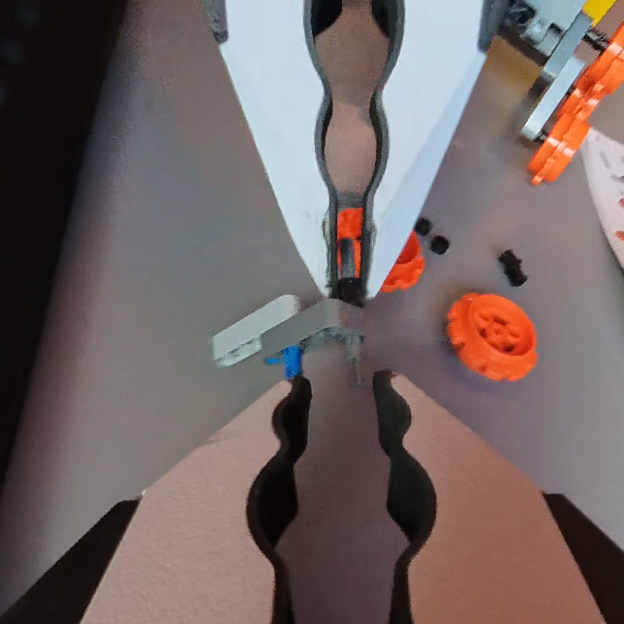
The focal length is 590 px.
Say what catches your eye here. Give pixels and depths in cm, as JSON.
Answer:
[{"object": "beam", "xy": [295, 326], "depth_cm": 16.0}, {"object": "grey pin", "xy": [356, 359], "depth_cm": 15.7}]

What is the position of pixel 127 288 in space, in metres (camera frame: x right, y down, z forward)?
(-0.059, -0.004, 0.201)

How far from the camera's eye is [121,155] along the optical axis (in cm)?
23.7

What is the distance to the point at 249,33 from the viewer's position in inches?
6.09

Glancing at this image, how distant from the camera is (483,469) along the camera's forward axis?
0.313 feet

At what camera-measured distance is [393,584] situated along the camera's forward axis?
0.535ft

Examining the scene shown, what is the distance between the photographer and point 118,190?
0.226 m

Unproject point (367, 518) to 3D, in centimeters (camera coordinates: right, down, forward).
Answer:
(1.7, 6.6, 17.5)

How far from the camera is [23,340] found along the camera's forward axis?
0.166 m

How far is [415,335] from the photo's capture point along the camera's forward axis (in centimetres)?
23.2

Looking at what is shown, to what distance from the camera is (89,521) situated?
0.150m
